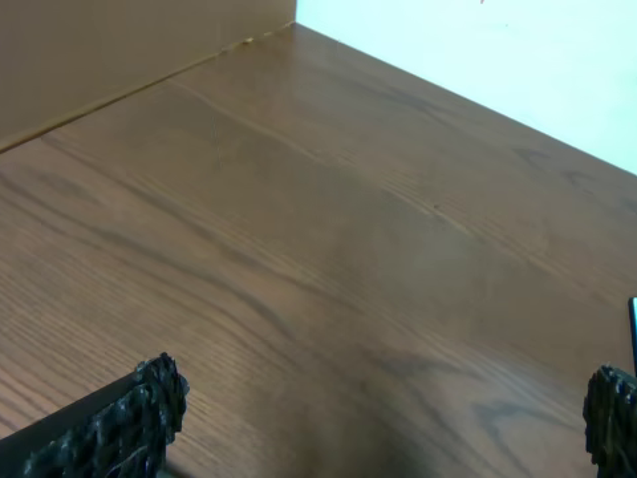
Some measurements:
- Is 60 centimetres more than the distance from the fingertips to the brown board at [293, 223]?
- yes
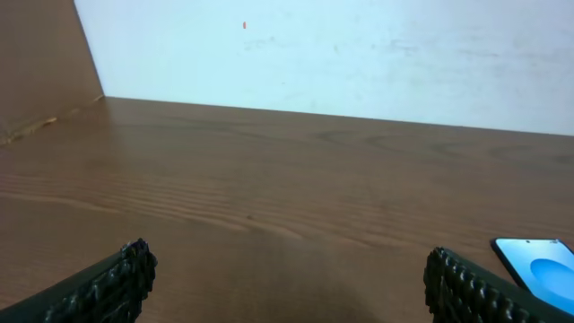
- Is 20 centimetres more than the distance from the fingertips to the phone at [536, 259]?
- no
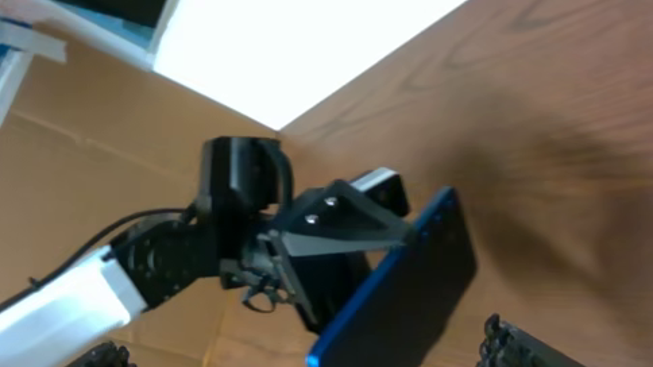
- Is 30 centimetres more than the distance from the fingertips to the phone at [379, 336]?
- yes
